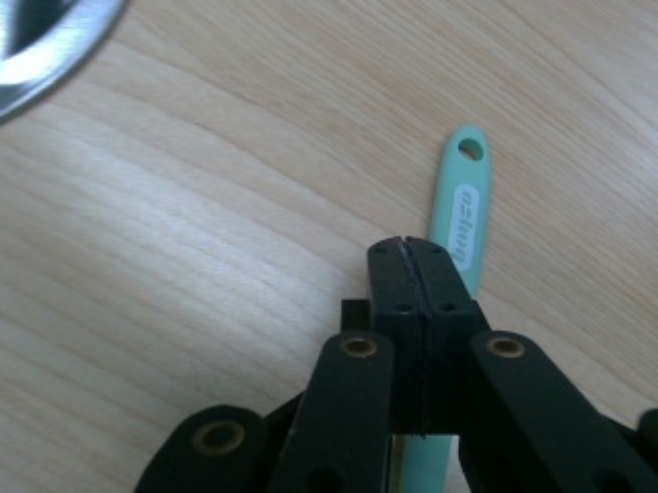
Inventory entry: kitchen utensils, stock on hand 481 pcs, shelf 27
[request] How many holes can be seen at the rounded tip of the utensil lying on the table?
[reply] One hole
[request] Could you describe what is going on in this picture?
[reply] A black gripper with its fingers closed together hovers over a light wood-grain surface. Beneath it lies a mint-green handle with a pale label, partly hidden by the gripper. Part of a shiny, curved metal object shows in the top left corner.
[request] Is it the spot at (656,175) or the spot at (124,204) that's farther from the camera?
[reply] spot at (656,175)
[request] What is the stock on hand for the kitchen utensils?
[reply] The stock on hand is 481 pcs.
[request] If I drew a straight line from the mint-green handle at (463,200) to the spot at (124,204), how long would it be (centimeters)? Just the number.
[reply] 8.9
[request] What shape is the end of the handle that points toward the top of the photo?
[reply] Rounded
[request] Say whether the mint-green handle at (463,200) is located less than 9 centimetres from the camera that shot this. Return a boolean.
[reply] False
